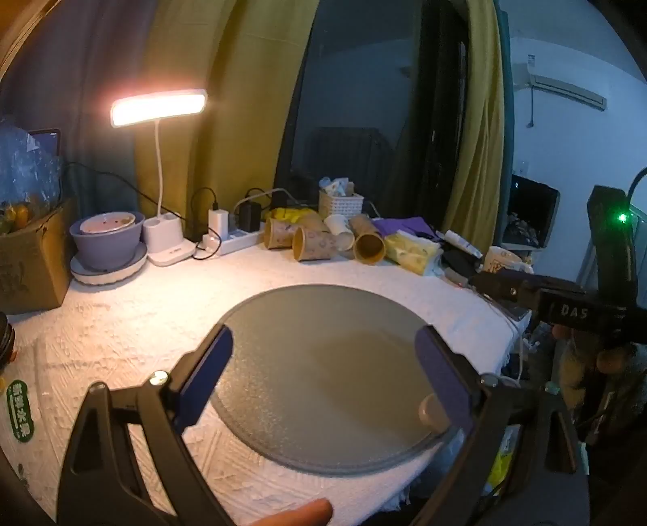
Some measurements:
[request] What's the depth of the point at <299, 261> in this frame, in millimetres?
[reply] 520 mm
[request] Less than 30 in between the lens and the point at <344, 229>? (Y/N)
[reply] Y
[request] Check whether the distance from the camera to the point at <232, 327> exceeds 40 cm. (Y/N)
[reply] N
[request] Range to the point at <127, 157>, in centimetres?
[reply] 34 cm
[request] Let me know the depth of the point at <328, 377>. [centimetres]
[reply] 25 cm
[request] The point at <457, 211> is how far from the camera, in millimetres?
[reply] 1084 mm
